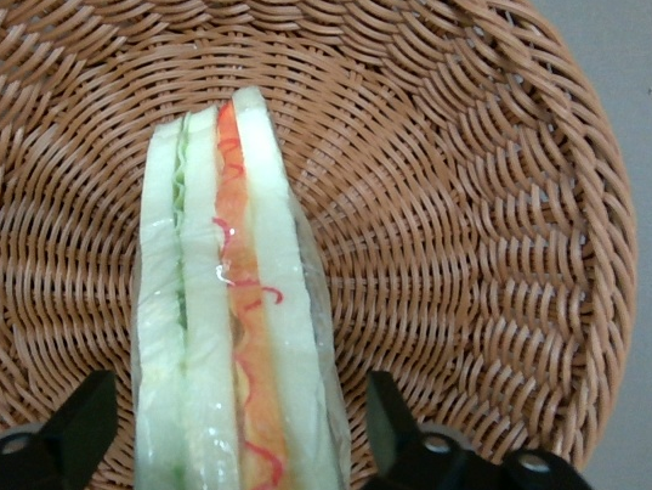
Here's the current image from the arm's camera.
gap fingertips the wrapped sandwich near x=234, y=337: 4.6 cm
